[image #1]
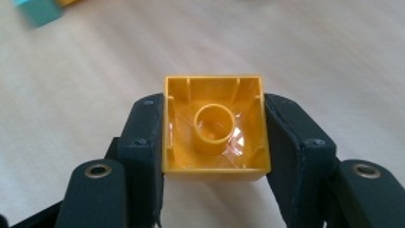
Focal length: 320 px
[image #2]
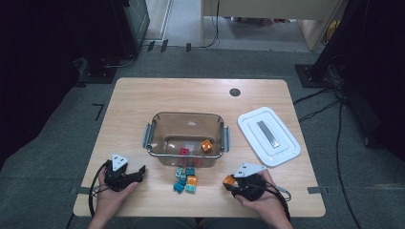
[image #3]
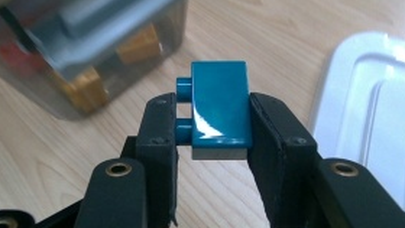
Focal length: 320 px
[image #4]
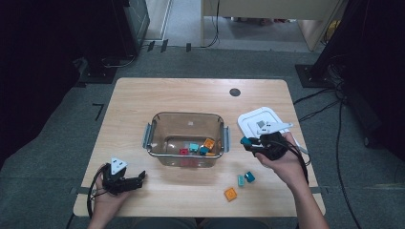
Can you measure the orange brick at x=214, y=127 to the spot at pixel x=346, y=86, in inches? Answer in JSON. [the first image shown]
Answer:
{"estimate_in": 3.0}
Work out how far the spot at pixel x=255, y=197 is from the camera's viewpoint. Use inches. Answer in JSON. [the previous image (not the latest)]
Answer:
{"estimate_in": 8.2}
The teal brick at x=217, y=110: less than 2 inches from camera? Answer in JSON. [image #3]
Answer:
{"estimate": false}
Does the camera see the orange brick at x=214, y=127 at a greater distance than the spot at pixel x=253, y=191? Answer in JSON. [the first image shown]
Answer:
{"estimate": false}
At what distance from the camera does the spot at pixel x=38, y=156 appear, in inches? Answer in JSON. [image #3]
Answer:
{"estimate_in": 8.6}
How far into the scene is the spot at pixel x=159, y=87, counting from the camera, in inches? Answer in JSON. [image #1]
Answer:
{"estimate_in": 5.7}
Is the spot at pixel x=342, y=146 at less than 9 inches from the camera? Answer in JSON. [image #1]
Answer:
{"estimate": true}
